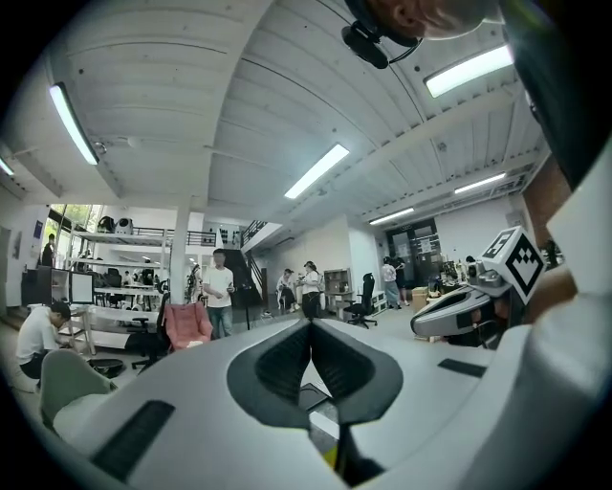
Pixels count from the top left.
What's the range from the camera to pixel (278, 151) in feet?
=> 5.7 feet
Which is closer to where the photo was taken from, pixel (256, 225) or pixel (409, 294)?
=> pixel (409, 294)
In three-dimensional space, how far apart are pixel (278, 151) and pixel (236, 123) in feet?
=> 2.1 feet
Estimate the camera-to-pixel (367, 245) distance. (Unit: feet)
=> 13.6 feet
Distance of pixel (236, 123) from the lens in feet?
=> 4.1 feet
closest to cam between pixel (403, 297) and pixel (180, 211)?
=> pixel (180, 211)
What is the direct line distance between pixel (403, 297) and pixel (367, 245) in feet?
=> 6.4 feet
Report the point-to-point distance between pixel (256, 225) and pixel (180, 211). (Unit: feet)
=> 10.8 feet
